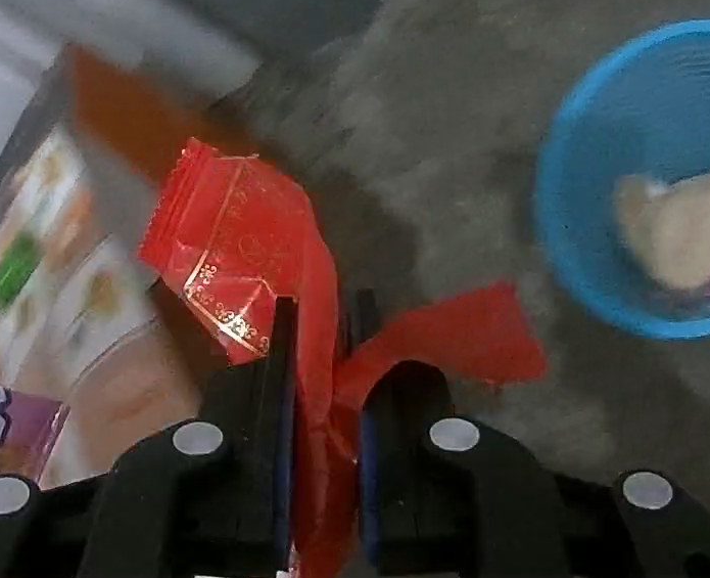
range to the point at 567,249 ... 0.472 metres.
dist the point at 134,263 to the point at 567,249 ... 0.322 metres.
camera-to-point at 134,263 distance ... 0.416 metres.
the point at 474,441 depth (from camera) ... 0.080 metres.
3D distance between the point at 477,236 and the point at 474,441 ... 0.733 metres.
